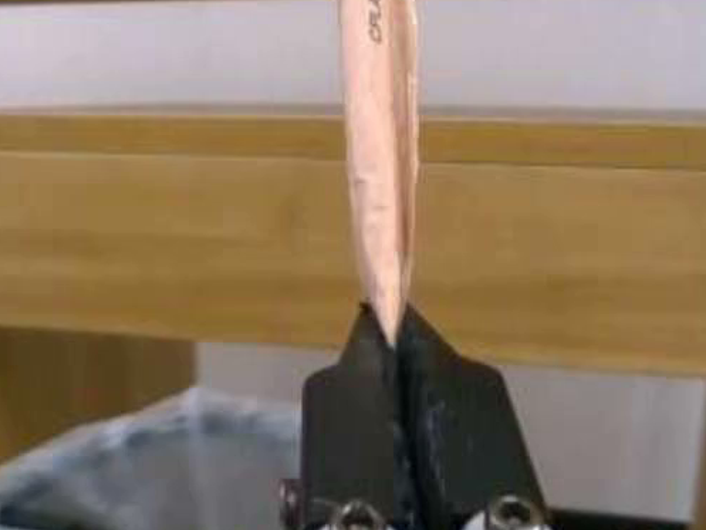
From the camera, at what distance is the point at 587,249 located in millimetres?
302

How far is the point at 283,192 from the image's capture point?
0.320m

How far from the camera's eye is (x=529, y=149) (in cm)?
30.1

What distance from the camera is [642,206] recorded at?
29.7cm

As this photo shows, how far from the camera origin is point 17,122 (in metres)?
0.339

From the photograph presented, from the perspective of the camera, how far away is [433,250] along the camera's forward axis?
12.27 inches

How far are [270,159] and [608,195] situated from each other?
0.487ft

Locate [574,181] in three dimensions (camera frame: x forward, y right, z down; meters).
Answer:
(0.300, 0.094, -0.026)

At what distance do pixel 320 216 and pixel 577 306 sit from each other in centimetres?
11.8

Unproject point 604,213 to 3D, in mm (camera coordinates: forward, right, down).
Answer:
(300, 107, -16)

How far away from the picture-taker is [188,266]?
1.088 ft

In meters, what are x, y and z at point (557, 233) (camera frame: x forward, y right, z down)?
(0.303, 0.088, -0.010)

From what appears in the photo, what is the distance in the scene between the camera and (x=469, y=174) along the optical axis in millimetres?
306

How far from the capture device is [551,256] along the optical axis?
0.304 metres
